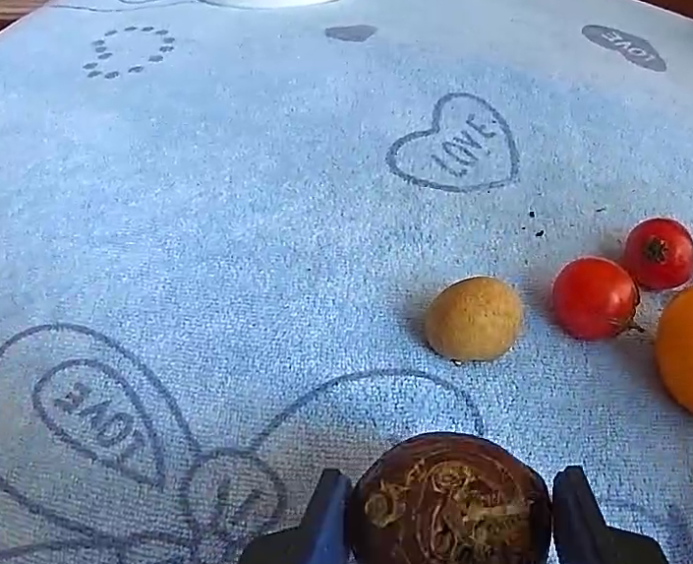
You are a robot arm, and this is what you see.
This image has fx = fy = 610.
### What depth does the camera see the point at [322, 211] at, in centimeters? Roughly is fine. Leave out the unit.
23

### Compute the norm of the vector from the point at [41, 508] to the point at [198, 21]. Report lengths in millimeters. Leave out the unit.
301

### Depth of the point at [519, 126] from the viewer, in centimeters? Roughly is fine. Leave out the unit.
29

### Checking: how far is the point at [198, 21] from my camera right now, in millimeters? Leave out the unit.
343

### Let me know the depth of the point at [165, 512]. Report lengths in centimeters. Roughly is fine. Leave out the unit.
14

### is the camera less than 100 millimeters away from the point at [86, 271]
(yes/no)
no

